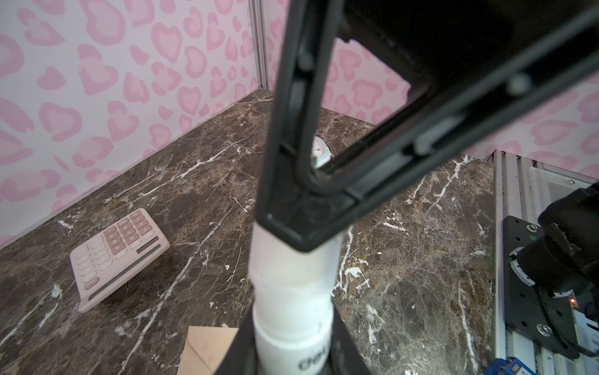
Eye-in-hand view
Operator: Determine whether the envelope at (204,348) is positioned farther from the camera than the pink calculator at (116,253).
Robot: Nope
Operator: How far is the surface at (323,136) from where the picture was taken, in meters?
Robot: 0.557 m
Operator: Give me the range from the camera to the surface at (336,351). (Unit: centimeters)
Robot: 6.3 cm
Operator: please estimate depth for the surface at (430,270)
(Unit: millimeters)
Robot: 329 mm
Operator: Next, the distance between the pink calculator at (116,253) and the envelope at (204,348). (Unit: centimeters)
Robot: 19.9 cm
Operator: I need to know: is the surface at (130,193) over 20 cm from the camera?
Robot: Yep
